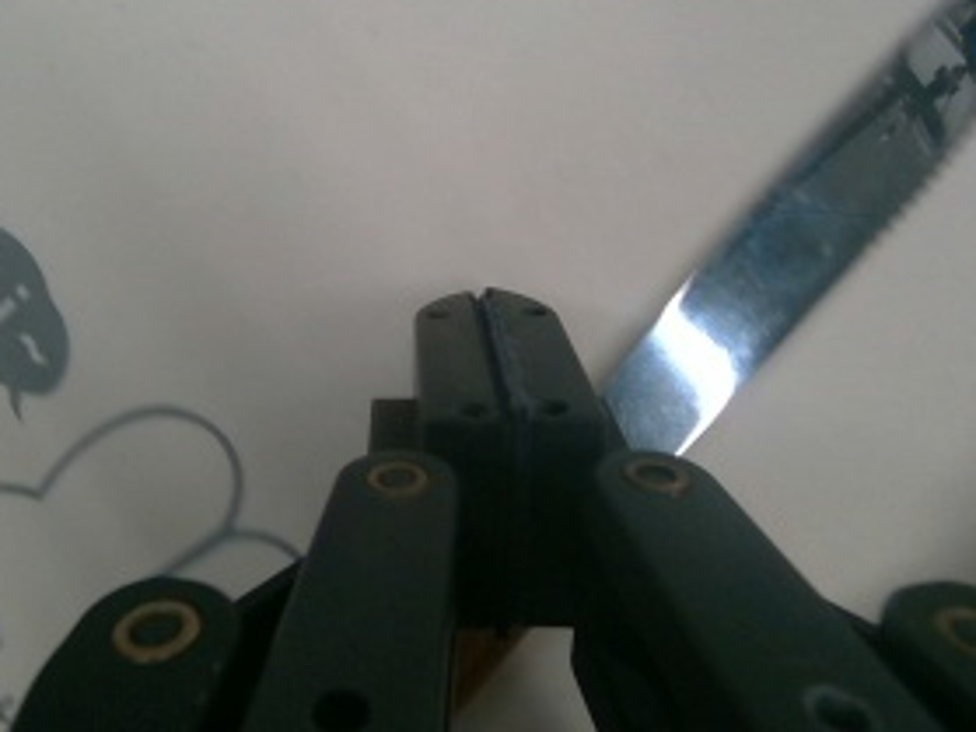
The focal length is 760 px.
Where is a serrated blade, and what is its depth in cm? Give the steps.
Position in the image: (823, 215)
Endpoints: (809, 146), (890, 219)
Size in pixels = √((890 - 809)² + (219 - 146)²) = 109 px
Actual size ≈ 1.5 cm
Depth = focal length · actual size / size in pixels = 760 · 1.5 / 109 = 10.5 cm
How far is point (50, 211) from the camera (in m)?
0.129
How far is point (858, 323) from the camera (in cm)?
10.8
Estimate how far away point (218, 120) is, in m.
0.126
